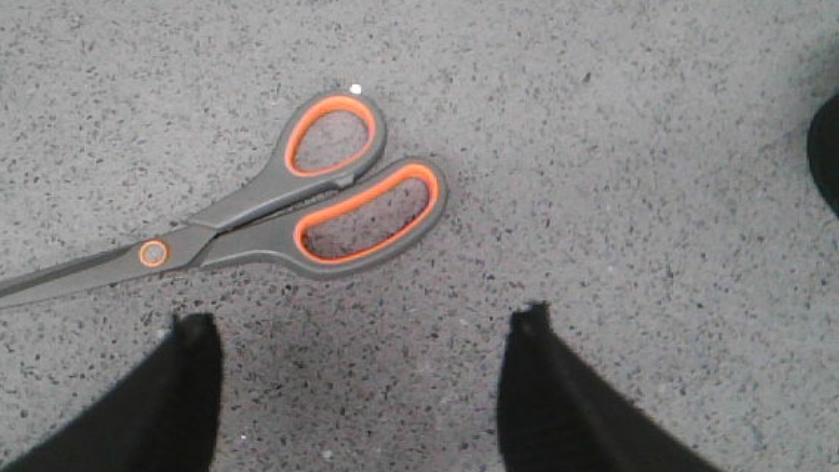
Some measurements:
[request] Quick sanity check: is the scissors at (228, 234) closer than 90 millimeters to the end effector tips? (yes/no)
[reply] no
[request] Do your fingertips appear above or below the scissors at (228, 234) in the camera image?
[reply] below
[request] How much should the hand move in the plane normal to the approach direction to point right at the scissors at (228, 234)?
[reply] 53 millimeters to the left and 58 millimeters down
